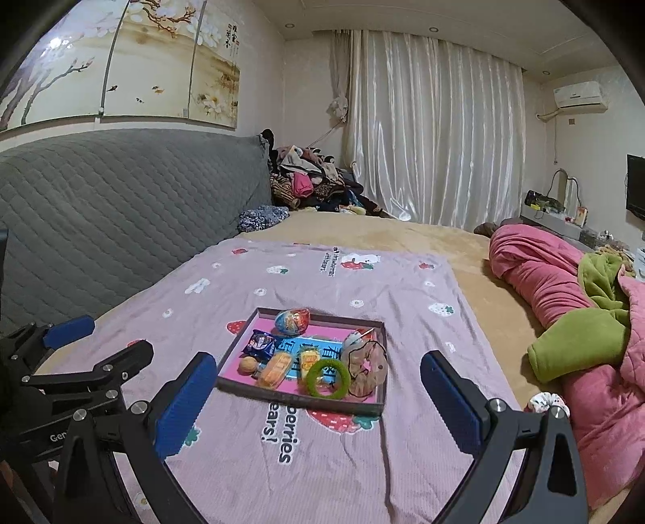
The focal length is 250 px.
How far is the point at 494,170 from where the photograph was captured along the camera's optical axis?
2119 mm

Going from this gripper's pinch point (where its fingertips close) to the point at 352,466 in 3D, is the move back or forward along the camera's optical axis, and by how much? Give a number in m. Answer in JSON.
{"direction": "forward", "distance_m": 0.141}

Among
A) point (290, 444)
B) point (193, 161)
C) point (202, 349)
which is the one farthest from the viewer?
point (193, 161)

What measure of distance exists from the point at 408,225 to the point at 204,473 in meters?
1.57

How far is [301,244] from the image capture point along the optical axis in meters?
1.04

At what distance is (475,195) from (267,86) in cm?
251.9

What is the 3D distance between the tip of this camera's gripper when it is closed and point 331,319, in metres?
0.44

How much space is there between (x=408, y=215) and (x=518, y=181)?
1.62 metres

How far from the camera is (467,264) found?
944mm

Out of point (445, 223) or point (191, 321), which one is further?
point (445, 223)

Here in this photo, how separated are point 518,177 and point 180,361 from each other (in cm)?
345.4

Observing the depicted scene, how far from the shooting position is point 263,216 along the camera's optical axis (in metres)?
1.37

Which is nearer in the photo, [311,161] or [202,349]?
[202,349]

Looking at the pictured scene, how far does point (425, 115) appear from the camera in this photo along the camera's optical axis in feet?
6.58

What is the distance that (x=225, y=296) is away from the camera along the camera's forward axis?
66.9 cm

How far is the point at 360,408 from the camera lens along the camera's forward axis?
1.173 ft

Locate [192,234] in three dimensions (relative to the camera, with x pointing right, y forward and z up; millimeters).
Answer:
(-569, 991, 209)

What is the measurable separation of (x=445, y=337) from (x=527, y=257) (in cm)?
50.7

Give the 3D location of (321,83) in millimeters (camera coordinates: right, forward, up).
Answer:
(15, 2147, 2245)

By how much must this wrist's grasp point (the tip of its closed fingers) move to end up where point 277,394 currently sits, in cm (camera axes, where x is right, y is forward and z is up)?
(-7.2, 24.9, -15.0)

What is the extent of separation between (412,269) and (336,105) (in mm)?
2285

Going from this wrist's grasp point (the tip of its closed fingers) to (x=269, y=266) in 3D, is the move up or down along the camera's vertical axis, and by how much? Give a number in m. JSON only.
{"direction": "up", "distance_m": 0.088}

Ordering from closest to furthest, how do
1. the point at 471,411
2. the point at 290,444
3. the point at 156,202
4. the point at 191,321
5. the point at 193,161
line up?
the point at 471,411 → the point at 290,444 → the point at 191,321 → the point at 156,202 → the point at 193,161

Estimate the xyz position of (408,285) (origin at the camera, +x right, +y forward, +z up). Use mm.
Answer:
(273, 733, -14)

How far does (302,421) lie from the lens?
35.2 cm

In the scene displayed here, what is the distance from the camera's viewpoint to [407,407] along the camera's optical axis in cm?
36.4

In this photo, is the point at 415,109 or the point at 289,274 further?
the point at 415,109
